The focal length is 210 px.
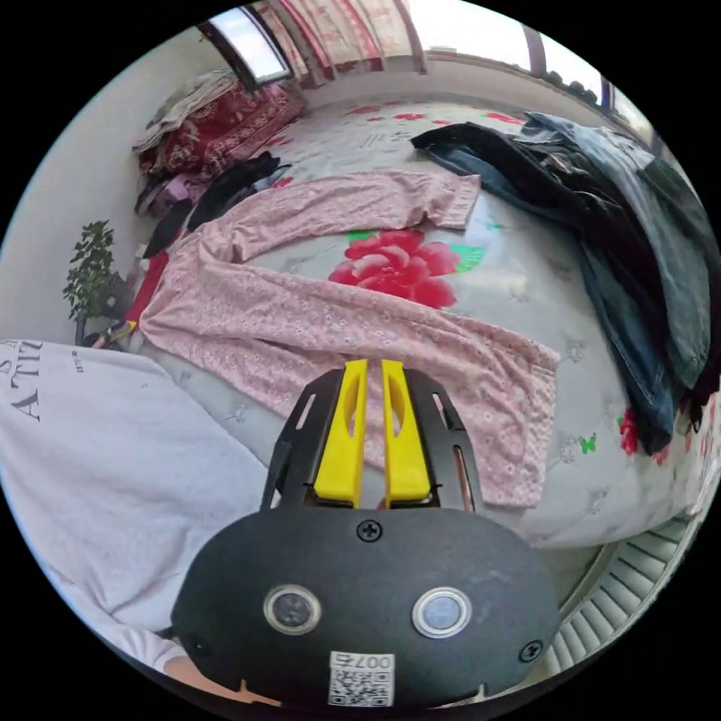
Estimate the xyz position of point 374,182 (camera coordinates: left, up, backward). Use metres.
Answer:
(-0.025, 0.413, -0.361)

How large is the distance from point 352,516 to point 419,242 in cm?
35.1

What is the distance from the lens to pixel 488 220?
0.906ft

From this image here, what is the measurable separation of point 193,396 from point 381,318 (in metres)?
0.371

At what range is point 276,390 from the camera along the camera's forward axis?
0.935 ft

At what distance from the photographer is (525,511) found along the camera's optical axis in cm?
17.3

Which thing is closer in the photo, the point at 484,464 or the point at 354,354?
the point at 484,464

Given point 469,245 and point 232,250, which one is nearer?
point 469,245

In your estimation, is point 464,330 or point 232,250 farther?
point 232,250

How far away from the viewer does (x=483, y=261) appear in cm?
26.0

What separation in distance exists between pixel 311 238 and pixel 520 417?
437 mm

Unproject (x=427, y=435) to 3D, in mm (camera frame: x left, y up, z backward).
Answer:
(-24, -25, -74)

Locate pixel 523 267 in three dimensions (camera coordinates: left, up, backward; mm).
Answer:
(-242, 153, -244)

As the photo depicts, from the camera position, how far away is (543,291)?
0.229m

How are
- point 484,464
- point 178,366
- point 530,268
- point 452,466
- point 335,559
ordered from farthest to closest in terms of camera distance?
1. point 178,366
2. point 530,268
3. point 484,464
4. point 452,466
5. point 335,559

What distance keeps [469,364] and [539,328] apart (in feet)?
0.395

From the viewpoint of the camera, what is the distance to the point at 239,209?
0.452 m

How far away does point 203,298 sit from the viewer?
392 mm

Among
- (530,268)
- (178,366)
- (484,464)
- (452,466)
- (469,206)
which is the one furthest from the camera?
(178,366)

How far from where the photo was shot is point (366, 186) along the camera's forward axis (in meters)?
0.358

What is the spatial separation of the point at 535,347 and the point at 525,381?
0.164ft

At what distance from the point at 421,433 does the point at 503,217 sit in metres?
0.423

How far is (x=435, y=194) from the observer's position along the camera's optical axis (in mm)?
279
